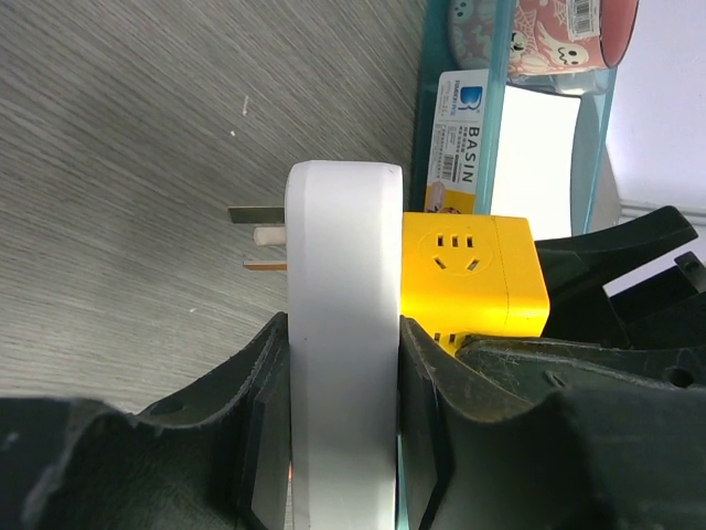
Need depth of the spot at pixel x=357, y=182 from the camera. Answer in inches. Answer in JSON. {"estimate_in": 4.3}
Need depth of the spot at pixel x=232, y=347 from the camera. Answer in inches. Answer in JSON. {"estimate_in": 10.7}
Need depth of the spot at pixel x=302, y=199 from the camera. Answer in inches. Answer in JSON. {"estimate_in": 4.3}
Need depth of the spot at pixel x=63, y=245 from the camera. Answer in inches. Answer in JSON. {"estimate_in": 7.6}
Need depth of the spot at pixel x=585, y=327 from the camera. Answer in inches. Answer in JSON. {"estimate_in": 9.0}
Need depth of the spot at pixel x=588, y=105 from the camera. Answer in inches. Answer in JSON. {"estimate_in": 17.4}
